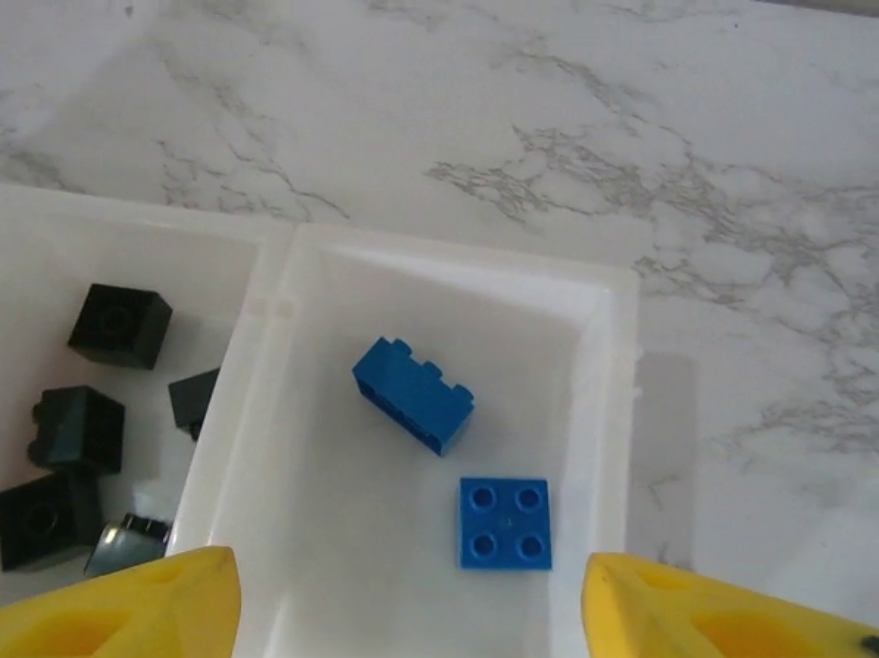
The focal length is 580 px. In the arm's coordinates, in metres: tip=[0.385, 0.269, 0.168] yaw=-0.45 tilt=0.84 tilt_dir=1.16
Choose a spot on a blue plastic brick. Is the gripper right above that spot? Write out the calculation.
Blue plastic brick: pixel (504, 535)
Going straight down, the gripper lands at: (429, 597)
Error right in the image ~ 0.028 m
Error up in the image ~ 0.019 m
Image right, in the arm's axes = (cos(yaw), sin(yaw)) = (cos(-0.45), sin(-0.45)) = (0.900, -0.435)
Image up, in the arm's axes = (-sin(yaw), cos(yaw)) = (0.435, 0.900)
Move = error right * image right + error up * image up = 0.028 * (0.900, -0.435) + 0.019 * (0.435, 0.900) = (0.033, 0.005) m
New position = tip + move = (0.385, 0.269) + (0.033, 0.005) = (0.418, 0.274) m
Length of the move = sqrt(0.033**2 + 0.005**2) = 0.033 m
Lined up (within 0.02 m)? 0.033 >= 0.02, so no
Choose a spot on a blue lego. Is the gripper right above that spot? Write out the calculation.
Blue lego: pixel (406, 388)
Going straight down, the gripper lands at: (429, 597)
Error right in the image ~ -0.007 m
Error up in the image ~ 0.075 m
Image right, in the arm's axes = (cos(yaw), sin(yaw)) = (cos(-0.45), sin(-0.45)) = (0.900, -0.435)
Image up, in the arm's axes = (-sin(yaw), cos(yaw)) = (0.435, 0.900)
Move = error right * image right + error up * image up = -0.007 * (0.900, -0.435) + 0.075 * (0.435, 0.900) = (0.026, 0.071) m
New position = tip + move = (0.385, 0.269) + (0.026, 0.071) = (0.411, 0.340) m
Length of the move = sqrt(0.026**2 + 0.071**2) = 0.076 m
Lined up (within 0.02 m)? 0.076 >= 0.02, so no
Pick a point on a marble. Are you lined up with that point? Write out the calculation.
Marble: pixel (688, 143)
Going straight down, the gripper lands at: (429, 597)
Error right in the image ~ 0.142 m
Error up in the image ~ 0.225 m
Image right, in the arm's axes = (cos(yaw), sin(yaw)) = (cos(-0.45), sin(-0.45)) = (0.900, -0.435)
Image up, in the arm's axes = (-sin(yaw), cos(yaw)) = (0.435, 0.900)
Move = error right * image right + error up * image up = 0.142 * (0.900, -0.435) + 0.225 * (0.435, 0.900) = (0.226, 0.141) m
New position = tip + move = (0.385, 0.269) + (0.226, 0.141) = (0.611, 0.410) m
Length of the move = sqrt(0.226**2 + 0.141**2) = 0.266 m
Lined up (within 0.02 m)? 0.266 >= 0.02, so no
